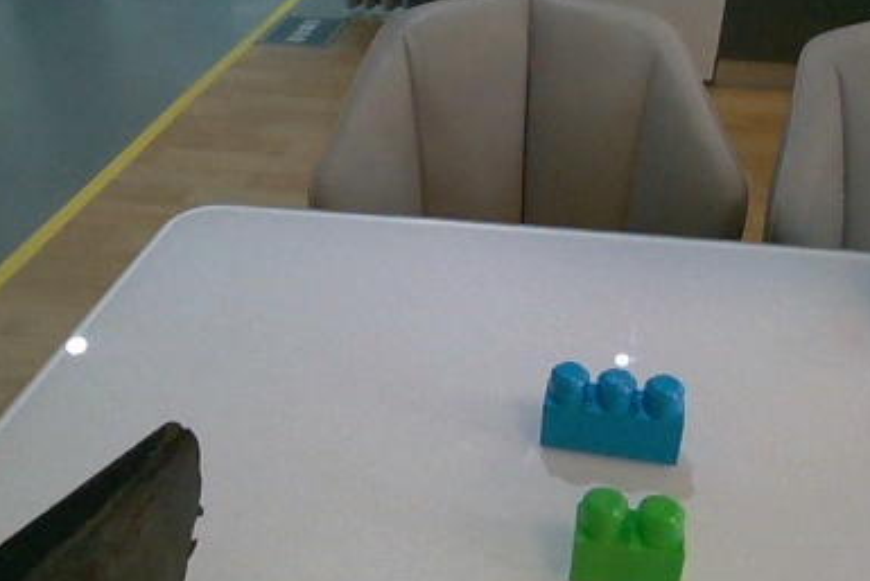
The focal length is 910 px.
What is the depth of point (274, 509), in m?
0.576
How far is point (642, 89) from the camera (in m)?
0.969
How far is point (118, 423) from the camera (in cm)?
64.7
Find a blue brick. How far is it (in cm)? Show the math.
Pixel: (602, 419)
Endpoints: (546, 403), (682, 422)
Apparent span = sqrt((682 - 546)^2 + (422 - 403)^2) = 137 px
True span ≈ 9.0 cm
Distance = focal length * true span / apparent span = 910 * 9.0 / 137 = 59.8 cm
